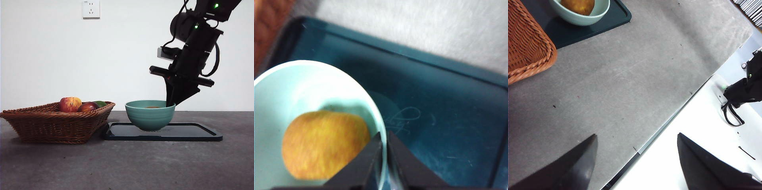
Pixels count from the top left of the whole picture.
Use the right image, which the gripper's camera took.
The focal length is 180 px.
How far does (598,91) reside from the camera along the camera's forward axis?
352 mm

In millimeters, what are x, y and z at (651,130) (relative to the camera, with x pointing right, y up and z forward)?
(27, -72, 365)

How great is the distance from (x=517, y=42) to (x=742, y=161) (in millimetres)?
532

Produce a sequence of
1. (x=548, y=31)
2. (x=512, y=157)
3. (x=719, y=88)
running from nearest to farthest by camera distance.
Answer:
(x=512, y=157) < (x=548, y=31) < (x=719, y=88)

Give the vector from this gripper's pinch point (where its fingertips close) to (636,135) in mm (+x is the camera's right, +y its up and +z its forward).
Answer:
(-5, -47, 223)

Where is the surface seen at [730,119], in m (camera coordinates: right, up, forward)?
(0.245, -0.065, 0.479)

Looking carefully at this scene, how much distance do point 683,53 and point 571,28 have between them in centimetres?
30.8

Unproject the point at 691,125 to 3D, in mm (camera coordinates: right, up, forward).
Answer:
(122, -69, 415)

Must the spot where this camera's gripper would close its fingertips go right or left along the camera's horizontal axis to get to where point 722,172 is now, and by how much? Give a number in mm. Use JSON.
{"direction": "right", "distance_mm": 34}

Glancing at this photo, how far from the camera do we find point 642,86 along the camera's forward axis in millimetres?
405

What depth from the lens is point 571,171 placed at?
8.4cm

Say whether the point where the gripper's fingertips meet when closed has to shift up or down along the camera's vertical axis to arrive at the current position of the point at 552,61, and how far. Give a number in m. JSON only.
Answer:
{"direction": "up", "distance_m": 0.081}

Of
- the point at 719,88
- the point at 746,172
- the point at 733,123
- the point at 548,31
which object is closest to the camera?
the point at 548,31

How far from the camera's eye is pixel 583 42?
387 mm

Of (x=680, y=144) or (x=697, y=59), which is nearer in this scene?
(x=680, y=144)

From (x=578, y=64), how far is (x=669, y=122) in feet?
0.746

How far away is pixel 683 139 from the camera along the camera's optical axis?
109mm

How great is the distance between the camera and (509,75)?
0.773ft

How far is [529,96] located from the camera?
0.294m

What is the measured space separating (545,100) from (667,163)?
25.0 centimetres

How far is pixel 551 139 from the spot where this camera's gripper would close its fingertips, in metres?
0.211

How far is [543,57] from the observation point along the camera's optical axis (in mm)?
279

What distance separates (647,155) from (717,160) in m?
0.267

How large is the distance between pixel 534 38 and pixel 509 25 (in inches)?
2.48

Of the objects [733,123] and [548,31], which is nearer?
[548,31]

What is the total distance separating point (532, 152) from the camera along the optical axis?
10.37 inches

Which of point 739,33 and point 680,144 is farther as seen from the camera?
point 739,33
